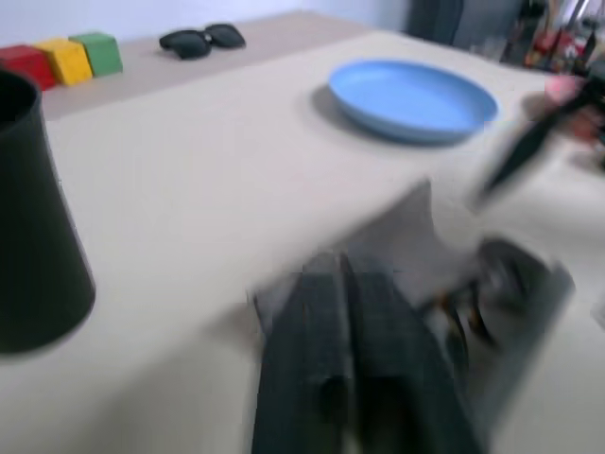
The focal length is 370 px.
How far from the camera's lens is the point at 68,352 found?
187 millimetres

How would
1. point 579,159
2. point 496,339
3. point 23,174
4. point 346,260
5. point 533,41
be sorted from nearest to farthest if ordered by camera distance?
point 346,260 → point 23,174 → point 496,339 → point 579,159 → point 533,41

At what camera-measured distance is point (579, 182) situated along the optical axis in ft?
1.127

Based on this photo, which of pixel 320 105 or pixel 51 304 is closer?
pixel 51 304

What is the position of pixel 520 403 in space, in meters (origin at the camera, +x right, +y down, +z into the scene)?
(0.107, 0.086, 0.182)

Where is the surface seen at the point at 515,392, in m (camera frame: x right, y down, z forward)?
(0.106, 0.082, 0.185)

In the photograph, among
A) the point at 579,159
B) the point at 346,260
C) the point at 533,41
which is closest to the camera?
the point at 346,260

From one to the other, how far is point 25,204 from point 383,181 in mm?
249

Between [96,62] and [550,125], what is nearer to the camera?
[550,125]

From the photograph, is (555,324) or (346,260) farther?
(555,324)

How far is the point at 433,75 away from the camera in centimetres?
47.6

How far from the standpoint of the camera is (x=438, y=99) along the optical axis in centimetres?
45.2

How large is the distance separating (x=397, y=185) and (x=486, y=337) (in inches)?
6.03

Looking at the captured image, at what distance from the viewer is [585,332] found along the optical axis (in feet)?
0.709

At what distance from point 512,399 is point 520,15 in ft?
3.951

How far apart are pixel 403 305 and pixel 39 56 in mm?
494

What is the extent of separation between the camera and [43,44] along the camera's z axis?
41.7cm

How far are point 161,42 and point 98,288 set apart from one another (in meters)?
0.429

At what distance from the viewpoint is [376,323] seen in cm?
6.5

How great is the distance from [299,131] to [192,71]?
0.216 meters

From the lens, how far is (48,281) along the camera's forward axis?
0.172 m

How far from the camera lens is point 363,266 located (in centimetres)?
8.0

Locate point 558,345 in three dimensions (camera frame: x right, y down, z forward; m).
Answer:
(0.144, 0.066, 0.208)
